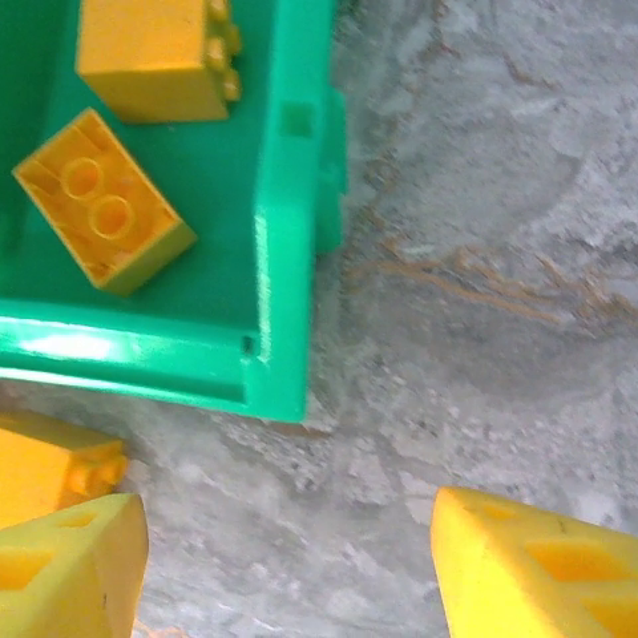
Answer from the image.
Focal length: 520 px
Hit the yellow lego located at 156,59 from its left side, as seen in the image: would it move toward the picture's middle?
[A] no [B] yes
Answer:
B
Would the yellow lego located at 156,59 be right of centre in a horizontally flipped copy of this image?
[A] yes [B] no
Answer:
A
